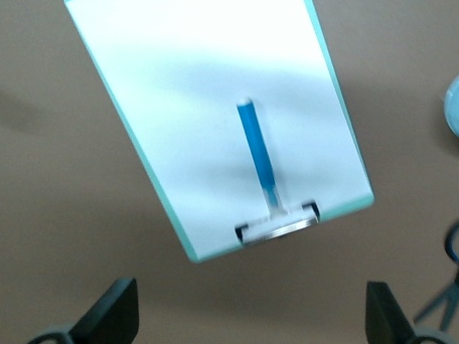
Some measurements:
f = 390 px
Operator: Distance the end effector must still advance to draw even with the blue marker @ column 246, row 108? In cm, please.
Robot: 23.6 centimetres forward.
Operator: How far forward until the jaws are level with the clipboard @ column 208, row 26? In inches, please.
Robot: 9.2 inches or so.
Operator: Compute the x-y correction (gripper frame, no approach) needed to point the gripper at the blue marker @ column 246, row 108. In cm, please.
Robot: It's 2.2 centimetres to the left and 7.4 centimetres up in the gripper's frame.
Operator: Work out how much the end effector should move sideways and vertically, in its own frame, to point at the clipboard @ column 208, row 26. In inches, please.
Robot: The sideways and vertical offset from the gripper's axis to the clipboard @ column 208, row 26 is 2.3 inches to the left and 6.0 inches up.
